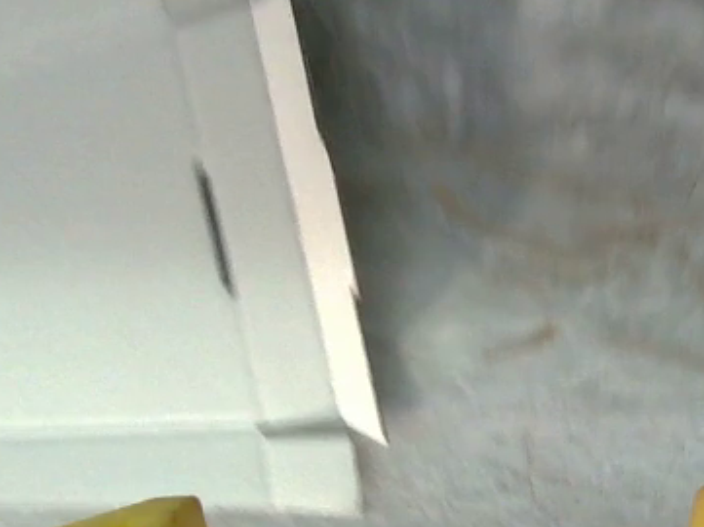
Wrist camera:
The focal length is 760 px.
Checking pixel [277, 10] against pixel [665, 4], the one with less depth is pixel [665, 4].
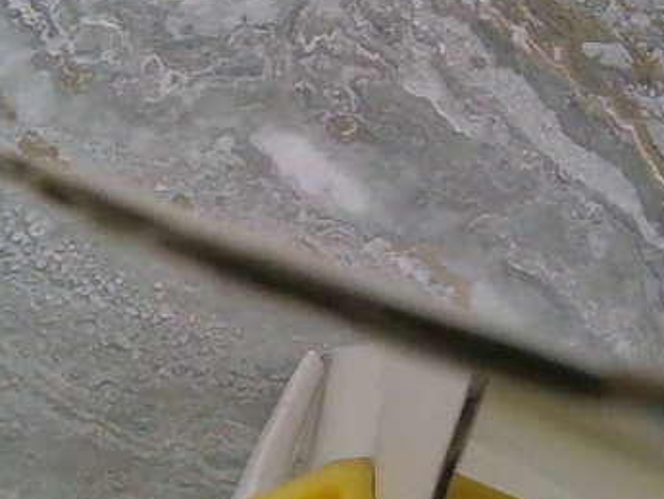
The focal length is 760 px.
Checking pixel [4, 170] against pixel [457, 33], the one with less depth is pixel [4, 170].
